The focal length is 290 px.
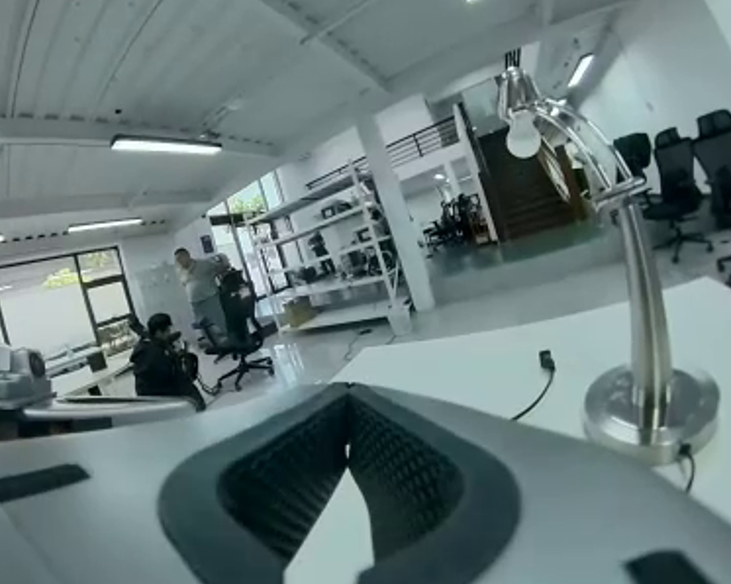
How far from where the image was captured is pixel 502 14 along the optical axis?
2.093 metres

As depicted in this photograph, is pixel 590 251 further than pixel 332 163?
No

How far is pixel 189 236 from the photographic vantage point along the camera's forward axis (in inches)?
180.67

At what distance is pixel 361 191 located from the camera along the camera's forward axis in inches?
122.10

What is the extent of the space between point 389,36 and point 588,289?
3031mm

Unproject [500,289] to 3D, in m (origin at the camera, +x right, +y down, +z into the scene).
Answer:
(1.596, -0.005, 3.376)

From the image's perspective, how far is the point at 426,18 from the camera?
2.007m

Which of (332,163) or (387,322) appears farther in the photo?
(332,163)

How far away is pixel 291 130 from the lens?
360.3 centimetres

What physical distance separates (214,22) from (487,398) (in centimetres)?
257.9

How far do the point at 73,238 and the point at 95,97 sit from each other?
3.088 metres

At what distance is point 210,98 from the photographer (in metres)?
2.298

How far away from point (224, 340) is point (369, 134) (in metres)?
2.927

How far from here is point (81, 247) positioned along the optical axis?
11.497ft

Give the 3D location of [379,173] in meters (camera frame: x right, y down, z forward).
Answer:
(0.180, -1.446, 3.426)

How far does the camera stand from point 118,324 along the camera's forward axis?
157.06 inches

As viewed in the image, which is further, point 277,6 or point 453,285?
point 453,285

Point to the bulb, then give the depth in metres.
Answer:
(522, 138), 0.348 metres
